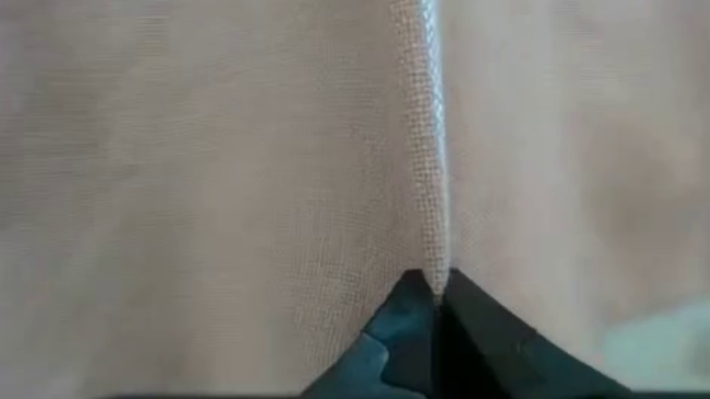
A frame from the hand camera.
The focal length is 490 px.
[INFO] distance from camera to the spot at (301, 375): 14.1 cm
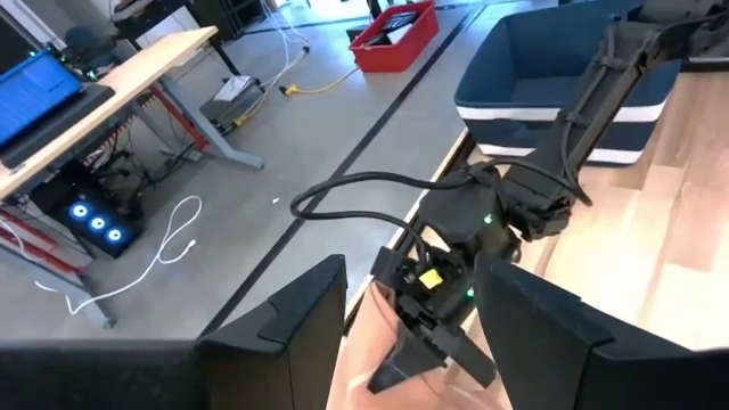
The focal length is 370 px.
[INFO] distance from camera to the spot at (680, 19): 36.8 cm
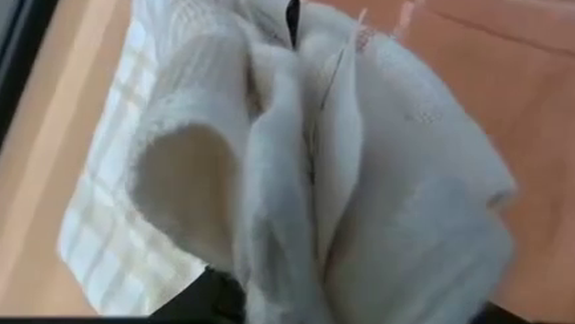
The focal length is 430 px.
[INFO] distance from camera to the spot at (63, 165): 30.8 cm
